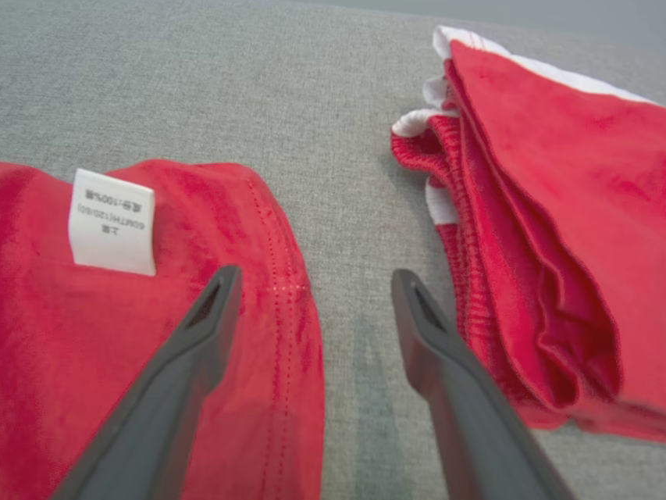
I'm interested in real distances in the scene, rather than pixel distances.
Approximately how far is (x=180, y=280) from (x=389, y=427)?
0.083 meters

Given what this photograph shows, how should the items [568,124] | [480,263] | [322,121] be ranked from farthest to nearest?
[322,121], [568,124], [480,263]

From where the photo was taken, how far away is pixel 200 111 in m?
0.184

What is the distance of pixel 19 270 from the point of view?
0.417 ft

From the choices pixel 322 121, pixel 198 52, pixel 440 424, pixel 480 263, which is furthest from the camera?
pixel 198 52

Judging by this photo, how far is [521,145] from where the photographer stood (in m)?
0.130

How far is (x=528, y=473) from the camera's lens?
0.189 ft

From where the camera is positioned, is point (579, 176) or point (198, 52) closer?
point (579, 176)

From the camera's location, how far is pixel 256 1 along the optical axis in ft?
0.846

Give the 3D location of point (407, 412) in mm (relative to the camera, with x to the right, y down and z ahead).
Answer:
(24, 54, 126)

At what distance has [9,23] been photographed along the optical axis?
0.215 metres

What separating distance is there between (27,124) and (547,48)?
0.305 meters

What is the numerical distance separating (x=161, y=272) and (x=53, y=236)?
1.84 inches

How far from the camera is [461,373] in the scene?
7.4cm

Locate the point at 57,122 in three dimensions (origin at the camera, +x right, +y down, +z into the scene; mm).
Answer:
(-128, -59, 172)

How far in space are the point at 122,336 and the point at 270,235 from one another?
5.8cm

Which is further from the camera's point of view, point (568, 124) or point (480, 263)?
point (568, 124)

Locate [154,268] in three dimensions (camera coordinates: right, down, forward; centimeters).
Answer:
(-5.8, 0.6, 12.2)

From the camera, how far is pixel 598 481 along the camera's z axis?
0.123 meters

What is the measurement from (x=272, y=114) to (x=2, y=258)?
0.125 metres

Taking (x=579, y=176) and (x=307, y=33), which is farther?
(x=307, y=33)

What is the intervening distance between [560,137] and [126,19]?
24.4 cm

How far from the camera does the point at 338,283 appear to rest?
144 millimetres
